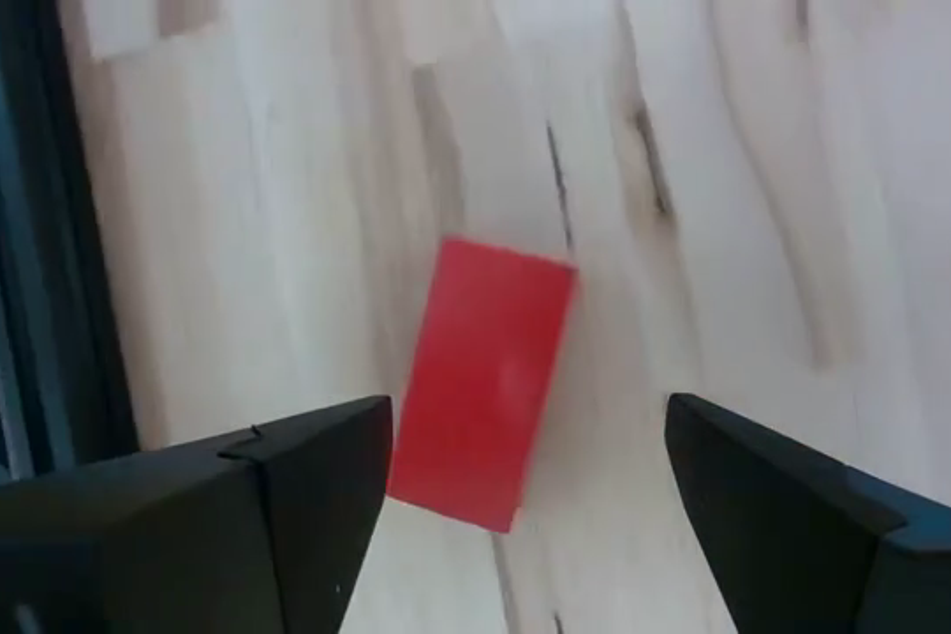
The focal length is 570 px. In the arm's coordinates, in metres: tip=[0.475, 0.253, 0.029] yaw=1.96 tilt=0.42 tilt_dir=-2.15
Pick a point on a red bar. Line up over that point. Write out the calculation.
Red bar: at (483, 409)
Where the gripper would land: (538, 411)
Offset right in the image ≈ -0.012 m
Offset up in the image ≈ 0.000 m
Image right, in the arm's axes = (cos(yaw), sin(yaw)) = (cos(1.96), sin(1.96)) = (-0.379, 0.925)
Image up, in the arm's axes = (-sin(yaw), cos(yaw)) = (-0.925, -0.379)
Move = offset right × image right + offset up × image up = -0.012 × (-0.379, 0.925) + 0.000 × (-0.925, -0.379) = (0.005, -0.011) m
New position = tip + move = (0.475, 0.253) + (0.005, -0.011) = (0.480, 0.242) m
Distance to move = √(0.005² + (-0.011)²) = 0.012 m
Already lined up (within 0.02 m)? 0.012 < 0.02, so yes
